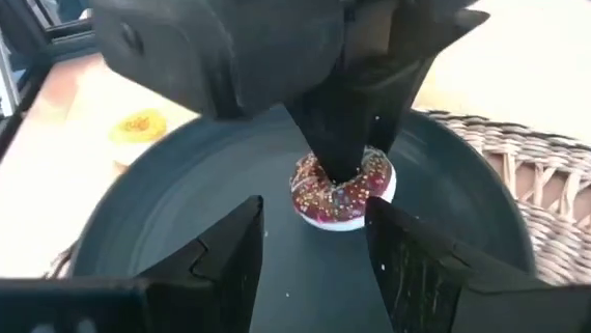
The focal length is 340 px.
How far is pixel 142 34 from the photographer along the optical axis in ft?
0.205

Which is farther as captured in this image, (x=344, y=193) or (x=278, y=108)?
(x=278, y=108)

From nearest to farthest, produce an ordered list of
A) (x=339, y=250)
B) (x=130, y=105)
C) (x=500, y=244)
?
(x=500, y=244), (x=339, y=250), (x=130, y=105)

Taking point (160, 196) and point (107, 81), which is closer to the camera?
point (160, 196)

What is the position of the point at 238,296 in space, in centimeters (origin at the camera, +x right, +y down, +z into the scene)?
(-1.2, 2.8, 7.3)

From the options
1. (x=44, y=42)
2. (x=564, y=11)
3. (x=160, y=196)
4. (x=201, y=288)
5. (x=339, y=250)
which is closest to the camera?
(x=201, y=288)

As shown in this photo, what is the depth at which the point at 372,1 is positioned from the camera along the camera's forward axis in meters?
0.084

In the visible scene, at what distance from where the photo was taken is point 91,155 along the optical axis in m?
0.254

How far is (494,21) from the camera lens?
1.084ft

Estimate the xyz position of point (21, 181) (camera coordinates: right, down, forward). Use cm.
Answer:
(-20.4, 1.1, 24.1)

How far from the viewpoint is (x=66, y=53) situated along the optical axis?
0.385 meters

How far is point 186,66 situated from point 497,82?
270 mm

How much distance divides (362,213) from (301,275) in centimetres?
4.1

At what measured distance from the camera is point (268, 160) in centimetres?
20.8

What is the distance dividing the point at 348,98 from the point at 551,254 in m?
0.123

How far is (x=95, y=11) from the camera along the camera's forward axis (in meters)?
0.072

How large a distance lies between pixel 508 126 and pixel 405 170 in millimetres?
88

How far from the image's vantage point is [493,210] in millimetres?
146

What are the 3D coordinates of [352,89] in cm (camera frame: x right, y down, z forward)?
(1.6, -2.2, 9.7)

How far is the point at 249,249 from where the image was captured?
3.20 inches

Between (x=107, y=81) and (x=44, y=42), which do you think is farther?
(x=44, y=42)

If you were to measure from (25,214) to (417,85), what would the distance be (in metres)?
0.252

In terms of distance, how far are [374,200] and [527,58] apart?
259 millimetres
